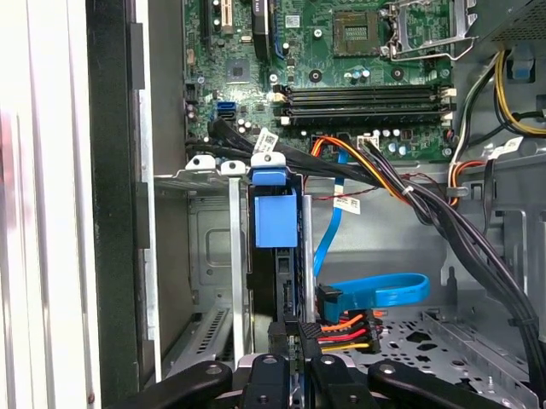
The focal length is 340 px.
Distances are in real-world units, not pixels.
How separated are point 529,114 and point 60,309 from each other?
1.618 feet

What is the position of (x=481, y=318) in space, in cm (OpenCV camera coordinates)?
(17.5, 9.2, 27.9)

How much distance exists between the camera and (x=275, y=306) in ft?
0.58

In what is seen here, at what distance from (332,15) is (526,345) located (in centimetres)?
29.6

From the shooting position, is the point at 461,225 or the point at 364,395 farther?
the point at 461,225

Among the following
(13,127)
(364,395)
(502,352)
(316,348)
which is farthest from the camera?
(13,127)

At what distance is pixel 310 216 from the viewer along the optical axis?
184 mm

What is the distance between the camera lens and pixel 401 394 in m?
0.09

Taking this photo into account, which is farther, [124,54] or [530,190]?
[530,190]

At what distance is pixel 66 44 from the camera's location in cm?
33.2

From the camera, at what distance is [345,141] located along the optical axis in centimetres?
28.0

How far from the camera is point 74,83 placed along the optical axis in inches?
13.10

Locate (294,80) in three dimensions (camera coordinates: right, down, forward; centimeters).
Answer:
(2.2, -11.8, 31.1)

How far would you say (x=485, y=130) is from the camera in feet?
1.04

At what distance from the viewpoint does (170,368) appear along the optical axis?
7.81 inches

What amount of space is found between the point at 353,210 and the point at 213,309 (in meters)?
0.16

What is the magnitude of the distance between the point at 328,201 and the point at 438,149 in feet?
0.36

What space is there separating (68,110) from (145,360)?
11.02 inches

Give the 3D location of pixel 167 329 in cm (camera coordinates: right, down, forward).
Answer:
(-7.1, 8.4, 23.3)

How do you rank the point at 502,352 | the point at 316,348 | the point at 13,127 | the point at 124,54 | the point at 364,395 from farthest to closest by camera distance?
the point at 13,127, the point at 502,352, the point at 124,54, the point at 316,348, the point at 364,395

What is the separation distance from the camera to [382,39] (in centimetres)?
30.8

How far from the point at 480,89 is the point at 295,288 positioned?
0.26 meters

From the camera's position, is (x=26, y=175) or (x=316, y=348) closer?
(x=316, y=348)
